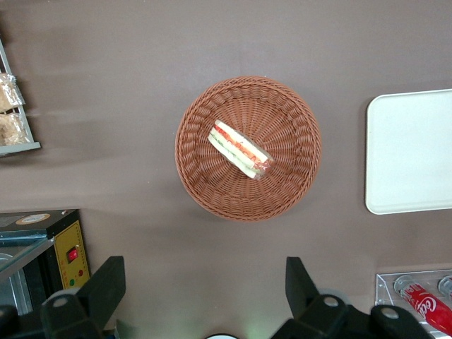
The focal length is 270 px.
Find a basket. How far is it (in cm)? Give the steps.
Position in the image: (258, 106)
Edge pixels: (248, 76), (248, 221)
Apparent span = 221 - 76 = 145 px
Physical span ≈ 29.1 cm
Distance = focal length * physical span / apparent span = 270 * 29.1 / 145 = 54.2 cm
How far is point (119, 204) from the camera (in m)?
0.63
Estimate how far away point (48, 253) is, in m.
0.52
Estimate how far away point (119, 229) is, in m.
0.65
